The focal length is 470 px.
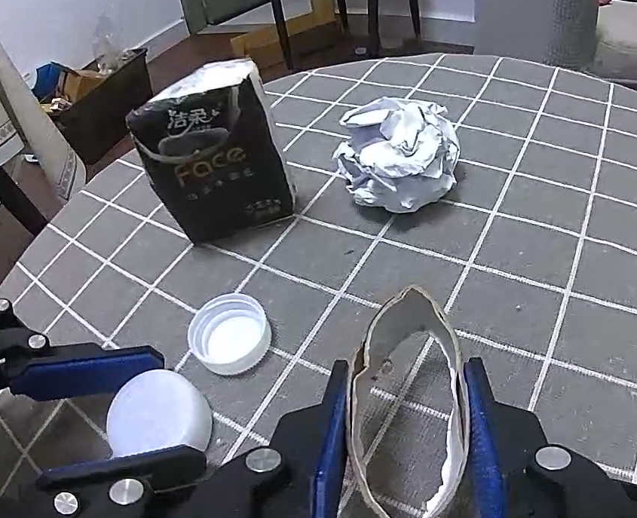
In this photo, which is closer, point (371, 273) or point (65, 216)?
point (371, 273)

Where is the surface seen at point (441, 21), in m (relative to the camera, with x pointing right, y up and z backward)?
(0.412, 0.859, -1.471)

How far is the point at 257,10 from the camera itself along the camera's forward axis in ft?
7.430

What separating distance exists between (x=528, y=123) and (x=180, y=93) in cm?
18.7

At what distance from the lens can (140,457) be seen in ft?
0.399

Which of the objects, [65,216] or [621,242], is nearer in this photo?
[621,242]

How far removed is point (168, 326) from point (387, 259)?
9.6 cm

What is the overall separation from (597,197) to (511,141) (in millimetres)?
59

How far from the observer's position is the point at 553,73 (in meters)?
0.268

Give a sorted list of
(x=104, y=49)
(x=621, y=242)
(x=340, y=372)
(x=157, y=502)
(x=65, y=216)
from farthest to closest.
(x=104, y=49) → (x=65, y=216) → (x=621, y=242) → (x=340, y=372) → (x=157, y=502)

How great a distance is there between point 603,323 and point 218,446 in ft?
0.471

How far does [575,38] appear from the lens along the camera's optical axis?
2.071 feet

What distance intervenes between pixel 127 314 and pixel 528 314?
6.59 inches

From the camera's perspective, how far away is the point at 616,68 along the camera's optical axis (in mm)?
665

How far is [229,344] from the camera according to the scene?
0.171m

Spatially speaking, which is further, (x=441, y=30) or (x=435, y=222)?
(x=441, y=30)

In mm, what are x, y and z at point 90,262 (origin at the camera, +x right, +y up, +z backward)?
(-123, -2, -227)

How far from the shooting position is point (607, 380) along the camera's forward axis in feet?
0.426

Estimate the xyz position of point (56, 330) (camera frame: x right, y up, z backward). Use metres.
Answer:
(-0.130, -0.034, -0.199)

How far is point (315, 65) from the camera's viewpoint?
1.527 meters

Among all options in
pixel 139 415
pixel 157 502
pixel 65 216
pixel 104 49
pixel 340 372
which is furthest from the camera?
pixel 104 49

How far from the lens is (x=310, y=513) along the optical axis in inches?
2.80

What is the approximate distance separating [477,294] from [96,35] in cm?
164.2
